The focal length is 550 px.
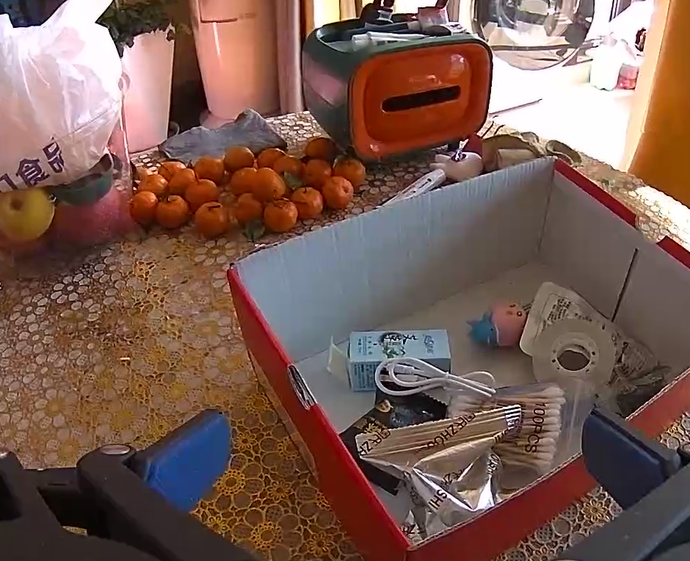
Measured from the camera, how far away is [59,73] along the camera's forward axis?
1.349 feet

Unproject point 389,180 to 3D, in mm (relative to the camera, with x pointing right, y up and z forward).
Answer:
(48, 111, 603)

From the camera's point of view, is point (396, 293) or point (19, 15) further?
point (19, 15)

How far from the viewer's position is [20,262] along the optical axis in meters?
0.530

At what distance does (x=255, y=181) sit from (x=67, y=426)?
0.292 metres

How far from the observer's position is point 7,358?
0.430 meters

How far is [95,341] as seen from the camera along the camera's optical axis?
0.443 meters

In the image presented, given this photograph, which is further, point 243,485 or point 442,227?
point 442,227

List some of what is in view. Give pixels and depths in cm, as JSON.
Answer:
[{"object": "foil packets", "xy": [450, 488], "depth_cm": 28.6}, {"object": "tangerines", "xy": [252, 194], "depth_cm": 54.2}]

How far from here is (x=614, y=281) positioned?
1.313ft

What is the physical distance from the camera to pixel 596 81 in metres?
2.244

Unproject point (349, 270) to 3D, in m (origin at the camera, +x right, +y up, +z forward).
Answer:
(0.003, 0.007, 0.385)

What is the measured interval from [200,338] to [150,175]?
0.801ft

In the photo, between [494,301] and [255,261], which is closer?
[255,261]

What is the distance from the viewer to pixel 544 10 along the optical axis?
168.0 cm

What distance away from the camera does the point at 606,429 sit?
0.112 m

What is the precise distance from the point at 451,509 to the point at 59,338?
36.5 centimetres

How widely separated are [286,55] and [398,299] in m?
1.298
